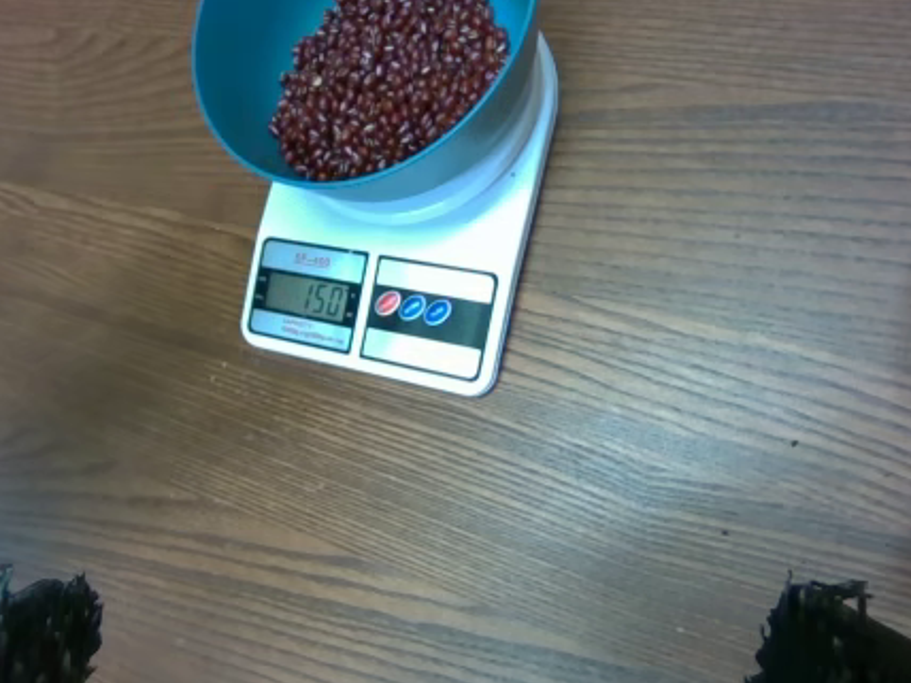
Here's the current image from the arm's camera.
Q: Can you tell me the distance from the gripper's fingers to the white scale at (384,284)?
(A) 40.6 cm
(B) 28.7 cm
(C) 20.3 cm
(D) 14.3 cm
A: (B) 28.7 cm
